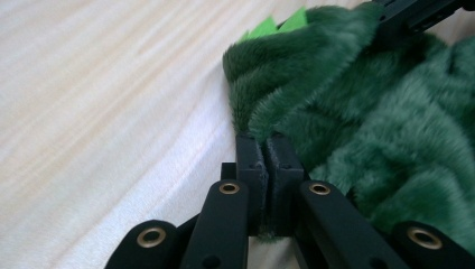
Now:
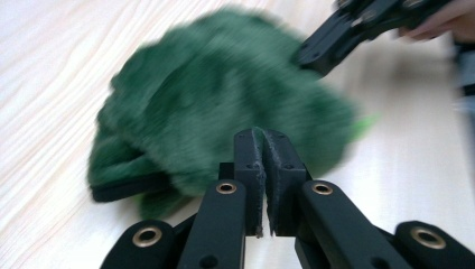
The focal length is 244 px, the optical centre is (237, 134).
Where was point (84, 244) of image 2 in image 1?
out of view
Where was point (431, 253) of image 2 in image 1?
on the gripper
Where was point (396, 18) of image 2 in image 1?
moved
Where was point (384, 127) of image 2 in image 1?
out of view
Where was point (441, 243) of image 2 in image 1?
on the gripper
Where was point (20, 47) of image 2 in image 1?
[192, 20]
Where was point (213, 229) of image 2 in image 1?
on the gripper
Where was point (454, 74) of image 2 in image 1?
out of view
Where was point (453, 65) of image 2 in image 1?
out of view
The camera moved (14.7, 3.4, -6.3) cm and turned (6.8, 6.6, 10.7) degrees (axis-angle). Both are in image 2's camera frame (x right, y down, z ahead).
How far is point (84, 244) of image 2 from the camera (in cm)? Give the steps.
Match in image 1: out of view, so can't triangulate
Depth by eye ≈ 14.2 cm
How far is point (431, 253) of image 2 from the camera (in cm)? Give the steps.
Match in image 1: it moves with the camera, so can't triangulate
Depth by eye ≈ 5.1 cm
